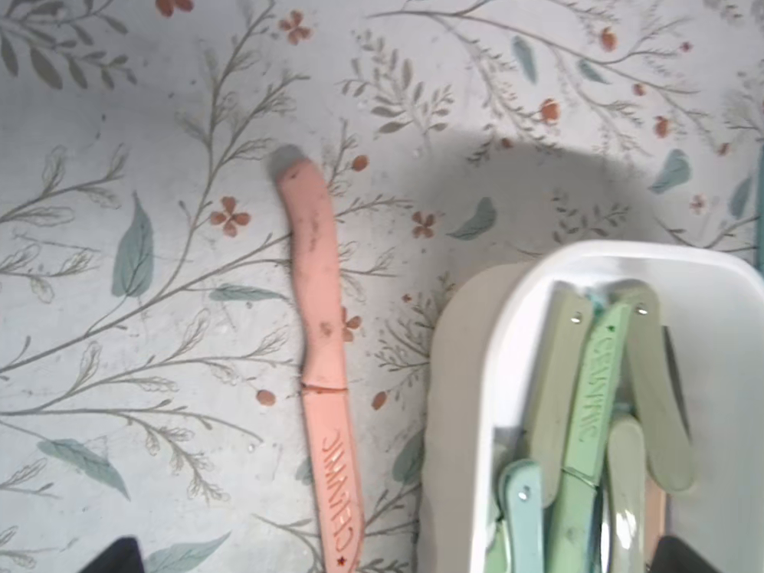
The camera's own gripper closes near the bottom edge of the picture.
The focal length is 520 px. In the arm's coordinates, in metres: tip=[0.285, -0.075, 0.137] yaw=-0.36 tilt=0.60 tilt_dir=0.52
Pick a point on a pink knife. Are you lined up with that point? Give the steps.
Pink knife: pixel (324, 384)
Where the gripper would land if lowered straight down: (272, 397)
Error right in the image ~ 0.020 m
Error up in the image ~ 0.004 m
Image right, in the arm's axes = (cos(yaw), sin(yaw)) = (cos(-0.36), sin(-0.36)) = (0.936, -0.352)
Image up, in the arm's axes = (-sin(yaw), cos(yaw)) = (0.352, 0.936)
Move = error right * image right + error up * image up = 0.020 * (0.936, -0.352) + 0.004 * (0.352, 0.936) = (0.020, -0.003) m
Target = tip + move = (0.285, -0.075) + (0.020, -0.003) = (0.305, -0.078) m
Distance to move = sqrt(0.020**2 + (-0.003)**2) = 0.02022 m
Lined up (within 0.02 m)? 0.02022 >= 0.02, so no
